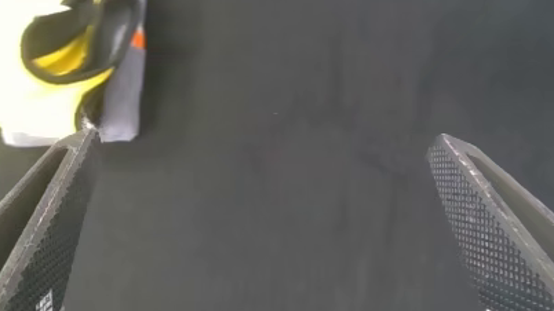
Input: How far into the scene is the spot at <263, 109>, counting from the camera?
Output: 43.5 centimetres
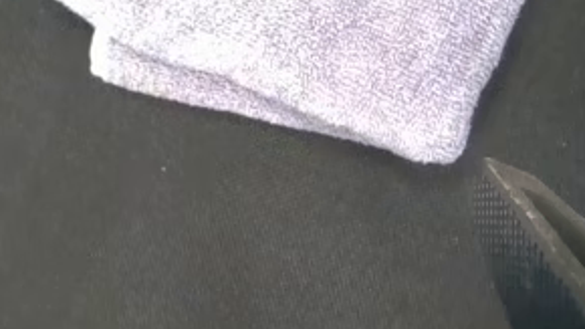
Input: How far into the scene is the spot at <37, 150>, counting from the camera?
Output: 25.7 centimetres
